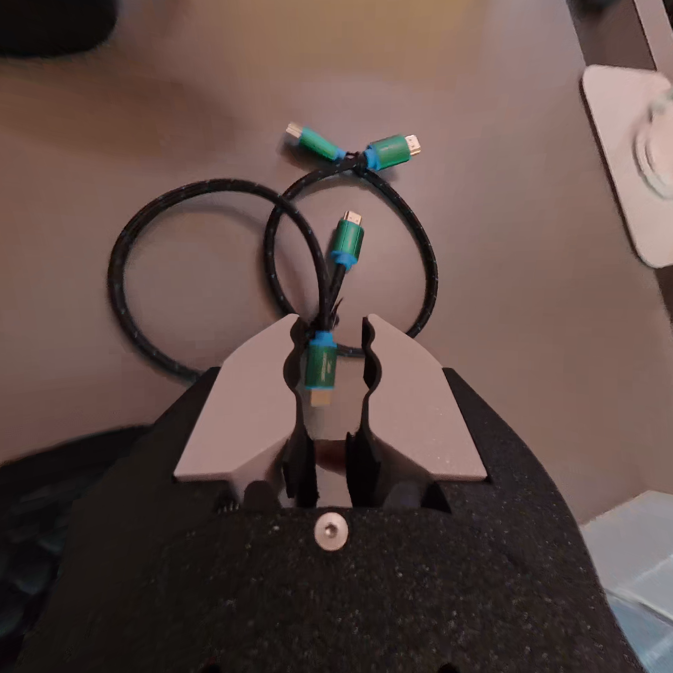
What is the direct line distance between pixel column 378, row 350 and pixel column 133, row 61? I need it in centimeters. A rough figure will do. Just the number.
24
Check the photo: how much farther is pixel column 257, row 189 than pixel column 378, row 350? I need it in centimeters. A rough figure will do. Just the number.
7
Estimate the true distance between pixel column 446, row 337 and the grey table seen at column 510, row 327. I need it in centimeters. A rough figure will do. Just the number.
6
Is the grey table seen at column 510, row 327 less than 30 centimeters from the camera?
Yes
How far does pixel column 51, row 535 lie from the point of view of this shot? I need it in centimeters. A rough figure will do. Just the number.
12
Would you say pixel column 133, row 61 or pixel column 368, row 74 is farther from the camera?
pixel column 368, row 74
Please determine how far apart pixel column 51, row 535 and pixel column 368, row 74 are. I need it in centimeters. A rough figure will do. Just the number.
35
